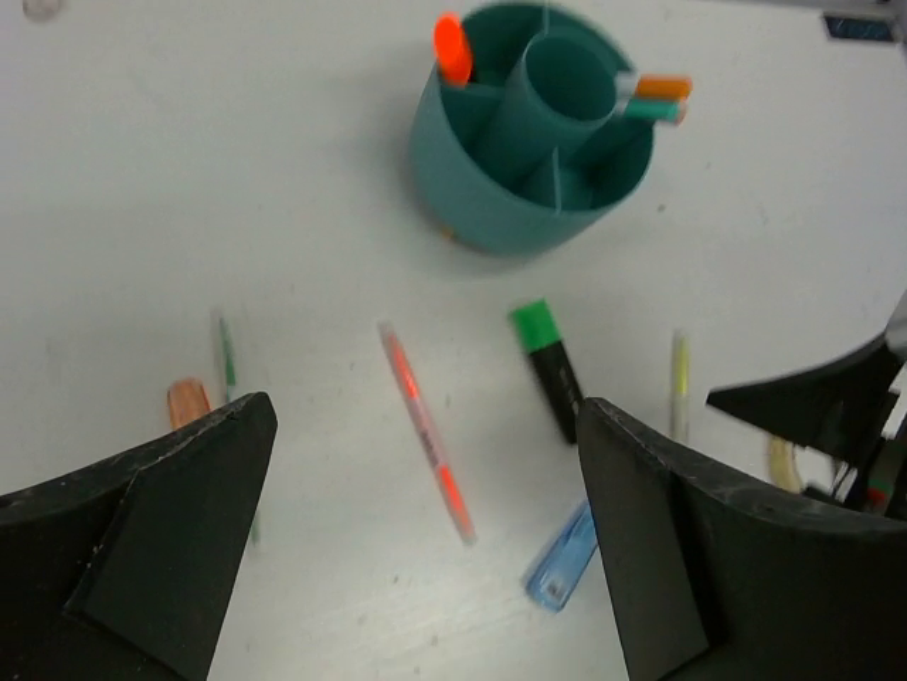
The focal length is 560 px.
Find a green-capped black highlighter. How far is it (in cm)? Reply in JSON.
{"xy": [550, 366], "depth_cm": 39.3}
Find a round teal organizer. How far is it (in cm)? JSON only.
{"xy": [532, 142], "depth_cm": 33.2}
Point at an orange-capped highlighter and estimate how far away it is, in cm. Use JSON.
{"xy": [454, 50], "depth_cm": 30.2}
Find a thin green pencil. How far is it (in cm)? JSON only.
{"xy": [230, 373], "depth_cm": 34.2}
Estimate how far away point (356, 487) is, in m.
0.352
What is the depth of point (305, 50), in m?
0.406
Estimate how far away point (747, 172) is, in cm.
50.8
